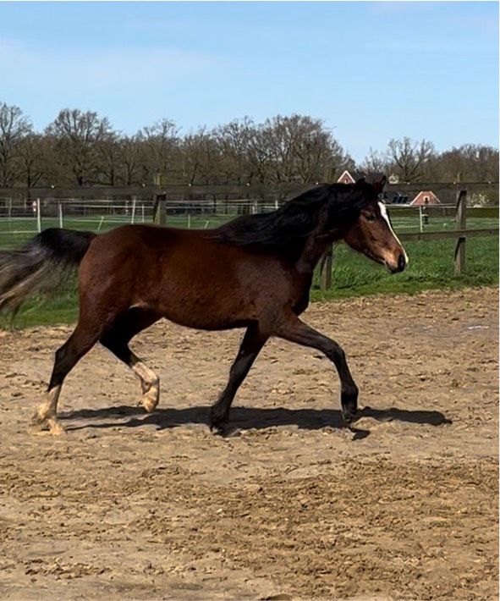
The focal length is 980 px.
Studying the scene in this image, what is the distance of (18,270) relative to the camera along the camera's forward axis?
7.20 m

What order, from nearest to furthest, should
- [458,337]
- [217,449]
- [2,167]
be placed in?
[217,449] → [458,337] → [2,167]

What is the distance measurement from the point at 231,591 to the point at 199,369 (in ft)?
17.9

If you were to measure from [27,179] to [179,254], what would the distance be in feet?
168

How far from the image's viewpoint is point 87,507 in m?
5.04

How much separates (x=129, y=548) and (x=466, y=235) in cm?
1409

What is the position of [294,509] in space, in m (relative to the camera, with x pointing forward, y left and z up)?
(4.93, -0.23, -1.06)

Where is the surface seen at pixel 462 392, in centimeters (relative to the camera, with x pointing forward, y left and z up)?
(826, -180, -78)

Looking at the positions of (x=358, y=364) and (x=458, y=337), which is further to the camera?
(x=458, y=337)

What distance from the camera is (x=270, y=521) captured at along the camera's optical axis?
4.73m

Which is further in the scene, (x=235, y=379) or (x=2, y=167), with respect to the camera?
(x=2, y=167)

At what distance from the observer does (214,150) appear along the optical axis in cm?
6041

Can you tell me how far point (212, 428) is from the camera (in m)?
6.86

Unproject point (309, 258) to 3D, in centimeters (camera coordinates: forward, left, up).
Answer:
(686, -42, 29)

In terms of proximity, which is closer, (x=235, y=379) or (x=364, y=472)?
(x=364, y=472)

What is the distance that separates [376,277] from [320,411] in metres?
9.54

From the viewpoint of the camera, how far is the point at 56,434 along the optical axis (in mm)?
6715

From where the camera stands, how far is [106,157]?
58.5m

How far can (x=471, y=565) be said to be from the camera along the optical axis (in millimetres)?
4047

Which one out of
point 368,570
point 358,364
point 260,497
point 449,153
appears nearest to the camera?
point 368,570

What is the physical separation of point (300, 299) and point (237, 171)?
5215cm

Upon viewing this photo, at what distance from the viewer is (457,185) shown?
1759cm

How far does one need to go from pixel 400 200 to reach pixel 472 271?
1800 cm
